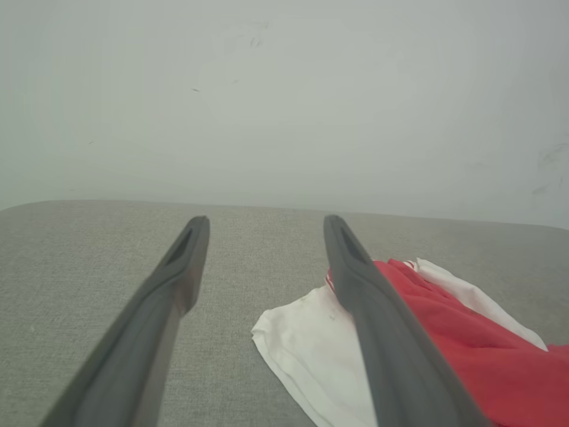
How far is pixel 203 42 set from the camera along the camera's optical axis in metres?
0.496

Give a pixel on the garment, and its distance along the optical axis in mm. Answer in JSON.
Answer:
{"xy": [467, 344], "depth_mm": 234}

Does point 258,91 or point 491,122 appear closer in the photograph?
point 258,91

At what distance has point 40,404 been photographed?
188mm

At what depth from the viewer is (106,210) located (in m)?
0.426

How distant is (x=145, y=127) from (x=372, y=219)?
461mm

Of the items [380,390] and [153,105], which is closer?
[380,390]

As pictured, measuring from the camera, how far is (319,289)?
1.015 ft

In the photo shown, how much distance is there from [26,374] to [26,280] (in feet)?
0.384

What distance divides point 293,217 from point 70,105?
0.469 metres

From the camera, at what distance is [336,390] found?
225 millimetres

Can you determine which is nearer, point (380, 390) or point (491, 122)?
point (380, 390)

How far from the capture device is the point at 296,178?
640 millimetres

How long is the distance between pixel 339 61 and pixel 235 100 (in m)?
0.210

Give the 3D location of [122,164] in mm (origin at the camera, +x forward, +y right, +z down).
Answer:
(581, -336, -101)

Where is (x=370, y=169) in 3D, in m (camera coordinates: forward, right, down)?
(0.651, 0.192, -0.098)

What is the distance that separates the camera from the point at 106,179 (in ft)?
1.941

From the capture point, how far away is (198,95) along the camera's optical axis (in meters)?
0.536
